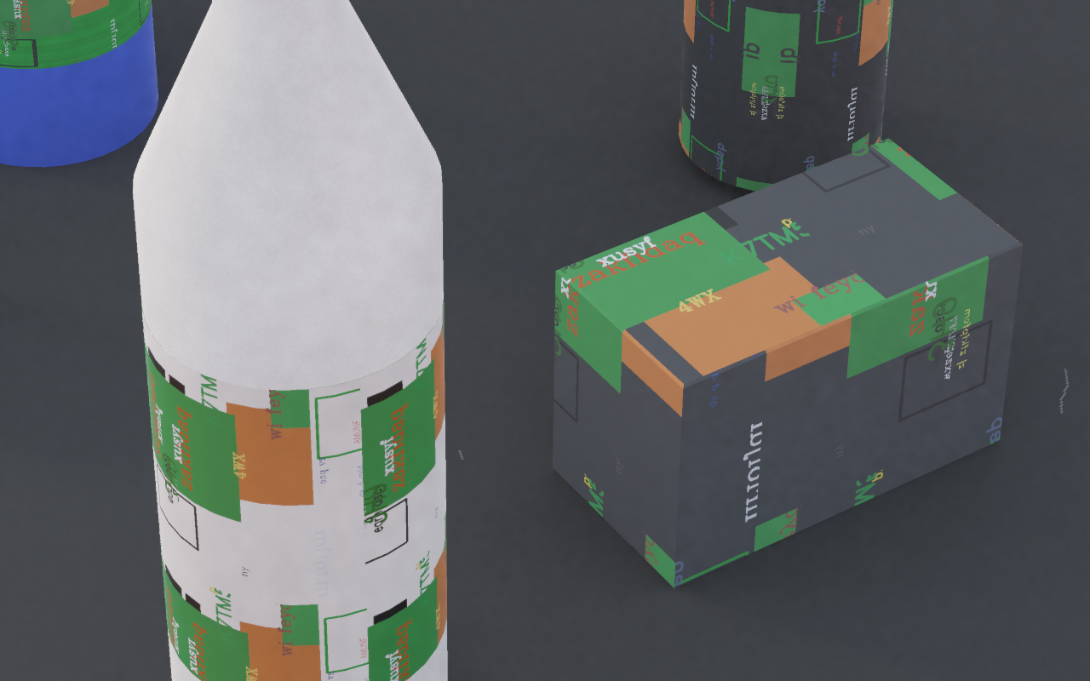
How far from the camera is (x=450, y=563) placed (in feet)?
3.356

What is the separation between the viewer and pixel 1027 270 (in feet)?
3.726

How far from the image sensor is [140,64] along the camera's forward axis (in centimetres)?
117.7

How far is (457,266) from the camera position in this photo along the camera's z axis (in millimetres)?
1135

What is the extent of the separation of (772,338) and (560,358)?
0.073 metres

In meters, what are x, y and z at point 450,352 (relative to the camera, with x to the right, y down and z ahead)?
(-0.030, 0.004, 1.099)

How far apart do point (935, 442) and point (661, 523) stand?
0.317 feet

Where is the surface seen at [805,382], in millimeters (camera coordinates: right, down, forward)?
(75, 12, 997)

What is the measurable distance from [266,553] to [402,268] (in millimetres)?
90

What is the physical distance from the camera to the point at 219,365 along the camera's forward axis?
2.785 feet

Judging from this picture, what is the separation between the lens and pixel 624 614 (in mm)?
1007

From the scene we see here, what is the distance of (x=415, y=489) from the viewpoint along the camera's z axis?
89.0 centimetres

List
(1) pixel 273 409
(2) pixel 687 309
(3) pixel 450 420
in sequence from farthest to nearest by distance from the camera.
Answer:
(3) pixel 450 420 > (2) pixel 687 309 > (1) pixel 273 409

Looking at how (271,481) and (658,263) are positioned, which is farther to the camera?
(658,263)

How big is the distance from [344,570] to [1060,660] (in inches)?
8.91

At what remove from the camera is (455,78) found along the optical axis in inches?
47.96

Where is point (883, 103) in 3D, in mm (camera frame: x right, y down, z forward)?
(113, -79, 1167)

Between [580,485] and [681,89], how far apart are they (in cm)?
18.2

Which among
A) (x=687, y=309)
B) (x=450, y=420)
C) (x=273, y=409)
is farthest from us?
(x=450, y=420)

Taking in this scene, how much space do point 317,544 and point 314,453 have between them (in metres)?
0.030

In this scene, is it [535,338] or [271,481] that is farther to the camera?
[535,338]

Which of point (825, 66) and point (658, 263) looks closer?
point (658, 263)

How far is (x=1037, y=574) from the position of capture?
3.352ft
